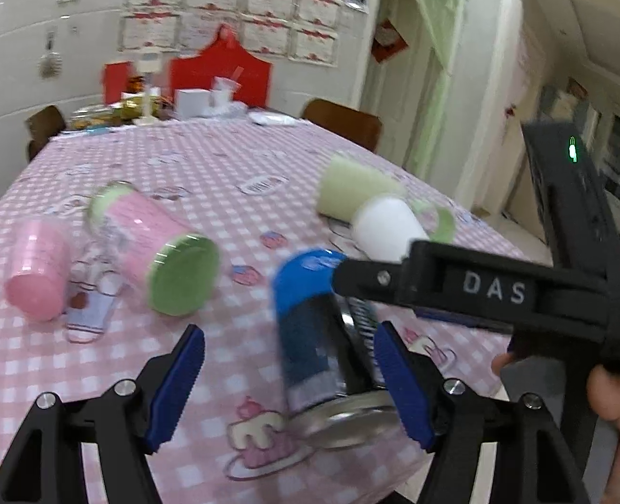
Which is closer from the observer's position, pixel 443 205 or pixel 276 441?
pixel 276 441

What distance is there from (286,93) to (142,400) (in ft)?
5.047

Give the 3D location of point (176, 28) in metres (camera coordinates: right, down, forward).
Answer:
(-0.541, -0.955, 0.888)

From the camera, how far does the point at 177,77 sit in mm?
908

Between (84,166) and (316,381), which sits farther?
(84,166)

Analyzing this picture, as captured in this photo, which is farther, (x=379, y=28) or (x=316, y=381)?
(x=379, y=28)

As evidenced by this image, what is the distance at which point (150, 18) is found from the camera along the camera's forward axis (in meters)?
0.797

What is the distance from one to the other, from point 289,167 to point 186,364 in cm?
46.6

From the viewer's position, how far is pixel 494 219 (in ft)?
9.566

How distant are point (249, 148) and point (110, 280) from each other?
44.2 centimetres

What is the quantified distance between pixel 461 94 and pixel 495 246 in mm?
2037

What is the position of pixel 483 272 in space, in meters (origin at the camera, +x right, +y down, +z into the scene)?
(0.054, 0.006, 0.080)

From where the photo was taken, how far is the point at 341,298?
15.7 centimetres

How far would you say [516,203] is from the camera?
9.579 ft

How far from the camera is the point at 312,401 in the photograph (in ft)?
0.370

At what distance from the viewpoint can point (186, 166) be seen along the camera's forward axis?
45.2cm

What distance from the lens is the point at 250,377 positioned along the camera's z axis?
0.177m
